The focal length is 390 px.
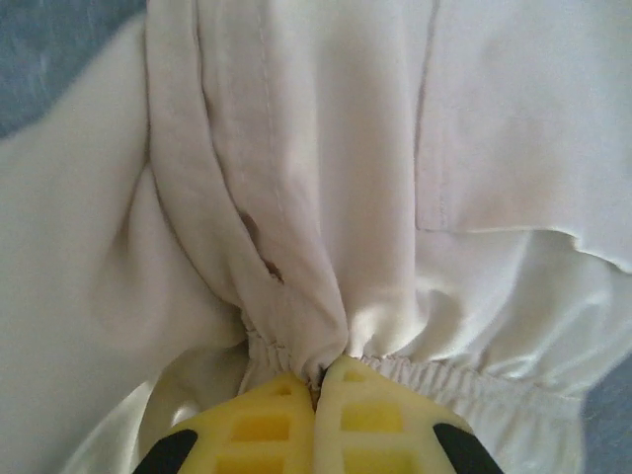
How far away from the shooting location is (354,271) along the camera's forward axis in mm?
124

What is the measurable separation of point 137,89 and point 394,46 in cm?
7.6

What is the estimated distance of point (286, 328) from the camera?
100 mm

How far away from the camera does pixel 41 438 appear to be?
0.103m

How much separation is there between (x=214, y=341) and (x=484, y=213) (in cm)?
11.0

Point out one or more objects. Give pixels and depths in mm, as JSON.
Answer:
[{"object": "shorts", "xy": [326, 197], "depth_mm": 120}]

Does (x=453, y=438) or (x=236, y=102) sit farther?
(x=236, y=102)

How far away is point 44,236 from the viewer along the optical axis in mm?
100

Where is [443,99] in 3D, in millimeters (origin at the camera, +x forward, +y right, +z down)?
(143, 49, -51)

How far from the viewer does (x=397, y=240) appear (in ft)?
0.402

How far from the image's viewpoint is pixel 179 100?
10.0cm

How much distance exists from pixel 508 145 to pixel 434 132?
37 millimetres

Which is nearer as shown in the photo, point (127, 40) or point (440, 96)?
point (127, 40)

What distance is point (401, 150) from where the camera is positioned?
0.400 ft

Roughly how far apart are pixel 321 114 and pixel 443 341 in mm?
98

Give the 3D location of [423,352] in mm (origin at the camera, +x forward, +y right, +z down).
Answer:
(152, 44, 45)

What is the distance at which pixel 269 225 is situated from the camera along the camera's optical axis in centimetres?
10.2

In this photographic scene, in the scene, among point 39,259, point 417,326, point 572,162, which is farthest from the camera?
point 572,162
